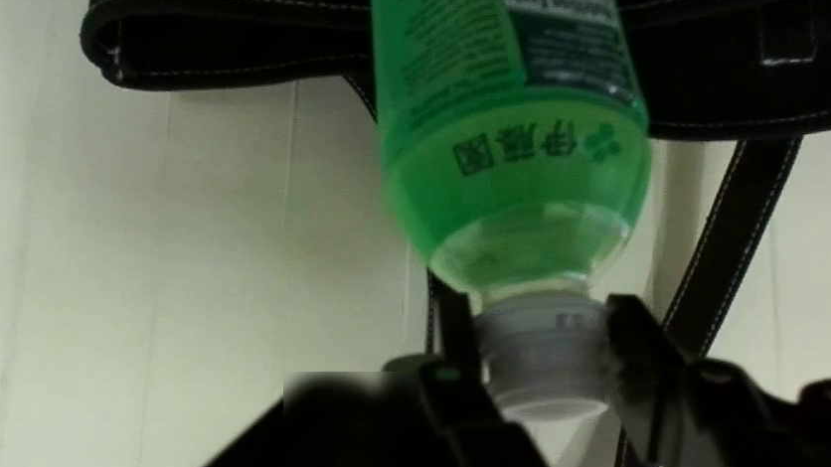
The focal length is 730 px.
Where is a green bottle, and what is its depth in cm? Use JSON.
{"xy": [505, 100], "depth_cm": 15.2}
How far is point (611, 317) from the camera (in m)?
0.159
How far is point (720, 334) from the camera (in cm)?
49.3
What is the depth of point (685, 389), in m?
0.123
